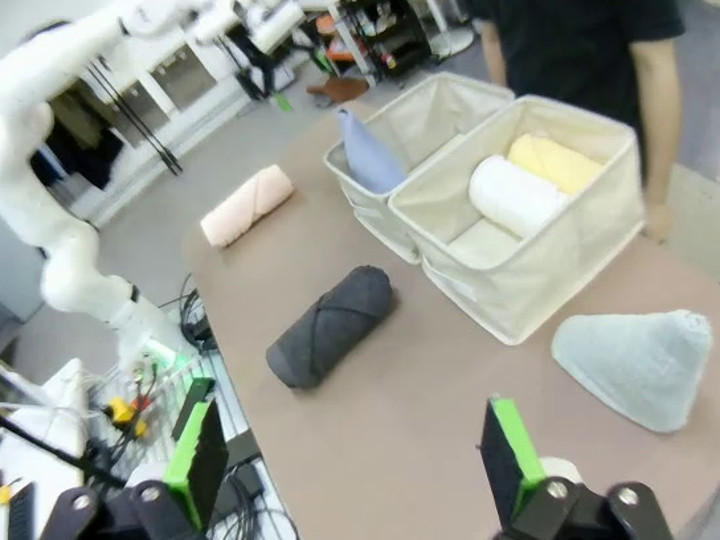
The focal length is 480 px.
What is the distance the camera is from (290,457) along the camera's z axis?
0.62 metres

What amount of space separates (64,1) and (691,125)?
4507 mm

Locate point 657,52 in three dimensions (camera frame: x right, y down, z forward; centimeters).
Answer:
(45.2, -33.1, 57.8)

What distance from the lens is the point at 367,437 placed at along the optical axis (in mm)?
586

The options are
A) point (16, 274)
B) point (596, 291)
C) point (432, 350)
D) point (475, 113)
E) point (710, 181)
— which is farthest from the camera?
point (16, 274)

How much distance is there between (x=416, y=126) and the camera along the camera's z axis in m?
0.86

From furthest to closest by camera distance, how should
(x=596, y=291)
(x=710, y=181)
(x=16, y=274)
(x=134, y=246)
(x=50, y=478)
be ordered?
(x=16, y=274)
(x=134, y=246)
(x=710, y=181)
(x=50, y=478)
(x=596, y=291)

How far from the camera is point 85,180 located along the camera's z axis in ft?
12.83

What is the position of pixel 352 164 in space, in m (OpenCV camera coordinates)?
(-0.012, -0.175, 0.786)

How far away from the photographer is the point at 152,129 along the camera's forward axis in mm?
4072

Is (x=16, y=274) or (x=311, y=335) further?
(x=16, y=274)

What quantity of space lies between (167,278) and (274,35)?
2.59 m

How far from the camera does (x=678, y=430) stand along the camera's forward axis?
41.0cm

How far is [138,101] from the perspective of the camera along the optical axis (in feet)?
12.73

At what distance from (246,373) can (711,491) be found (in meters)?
0.68

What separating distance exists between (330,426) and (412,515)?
17.7cm

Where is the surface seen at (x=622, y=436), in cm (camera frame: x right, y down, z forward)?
(28.2, 17.5, 43.9)

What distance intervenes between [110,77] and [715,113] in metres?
4.43

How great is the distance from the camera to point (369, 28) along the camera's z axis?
9.890 ft

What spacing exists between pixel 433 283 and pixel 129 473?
79.6 centimetres

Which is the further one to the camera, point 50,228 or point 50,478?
point 50,478

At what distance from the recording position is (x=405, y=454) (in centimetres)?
54.9

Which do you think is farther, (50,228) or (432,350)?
(50,228)
